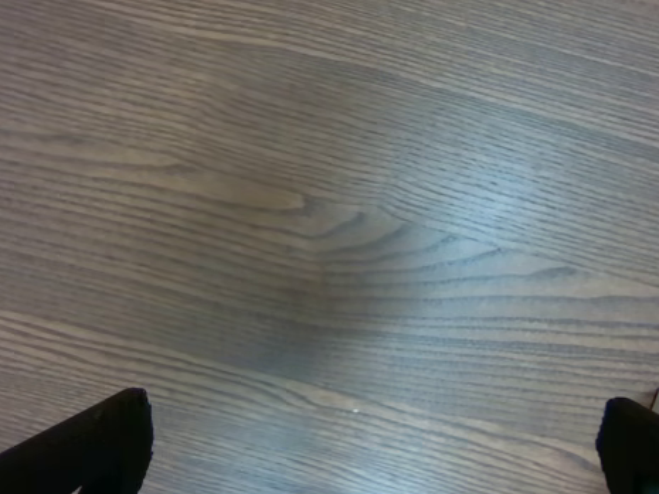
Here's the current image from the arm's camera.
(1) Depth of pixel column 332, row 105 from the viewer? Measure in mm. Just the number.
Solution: 297
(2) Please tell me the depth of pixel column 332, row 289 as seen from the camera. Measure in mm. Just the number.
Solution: 307
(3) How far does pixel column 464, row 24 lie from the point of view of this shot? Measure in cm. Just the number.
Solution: 28.6
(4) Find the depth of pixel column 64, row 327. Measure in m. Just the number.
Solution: 0.324
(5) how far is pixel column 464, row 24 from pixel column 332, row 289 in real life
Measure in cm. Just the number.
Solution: 19.1
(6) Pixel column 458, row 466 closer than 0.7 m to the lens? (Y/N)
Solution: Y.
